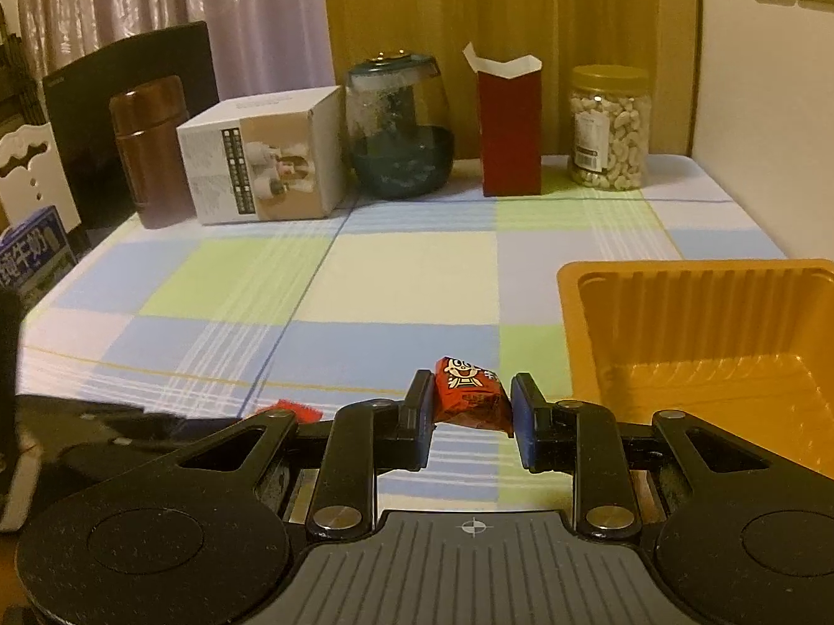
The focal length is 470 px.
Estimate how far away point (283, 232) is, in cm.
49.9
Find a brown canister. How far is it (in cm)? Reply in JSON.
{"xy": [148, 115], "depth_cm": 47.2}
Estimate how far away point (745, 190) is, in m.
0.480
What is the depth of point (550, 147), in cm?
62.6
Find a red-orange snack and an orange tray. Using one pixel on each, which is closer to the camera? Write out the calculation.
Red-orange snack: at (472, 399), depth ≈ 13.0 cm
Orange tray: at (776, 351), depth ≈ 28.1 cm
Depths: 13.0 < 28.1
Closer to the camera: red-orange snack
